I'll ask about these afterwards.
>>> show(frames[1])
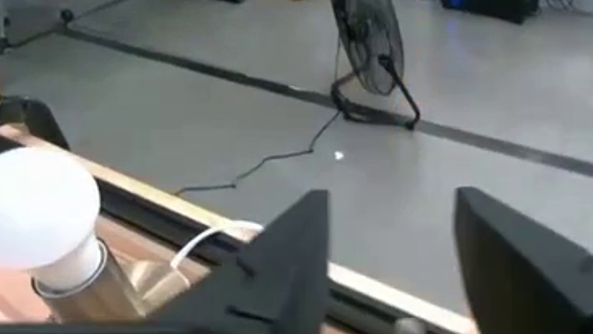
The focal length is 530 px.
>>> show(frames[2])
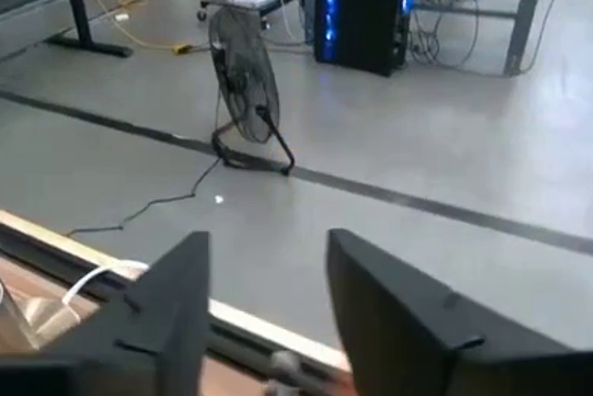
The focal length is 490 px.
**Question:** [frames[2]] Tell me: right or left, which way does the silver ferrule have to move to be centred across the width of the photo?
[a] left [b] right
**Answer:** b

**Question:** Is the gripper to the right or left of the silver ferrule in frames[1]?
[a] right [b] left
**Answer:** a

